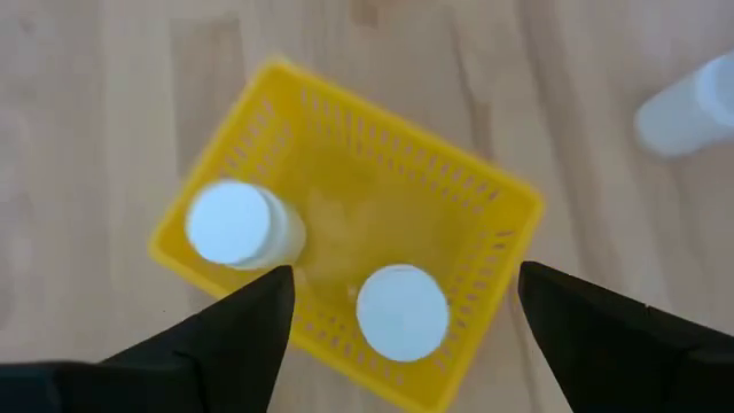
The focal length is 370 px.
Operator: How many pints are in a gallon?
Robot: 8 pints
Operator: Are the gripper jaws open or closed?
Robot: Open
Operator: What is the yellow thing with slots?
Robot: It is a rectangular plastic basket.
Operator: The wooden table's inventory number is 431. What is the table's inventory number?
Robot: The table's inventory number is 431.
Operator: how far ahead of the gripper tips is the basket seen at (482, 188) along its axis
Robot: 3.2 in
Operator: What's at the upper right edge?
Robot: A white cylindrical container
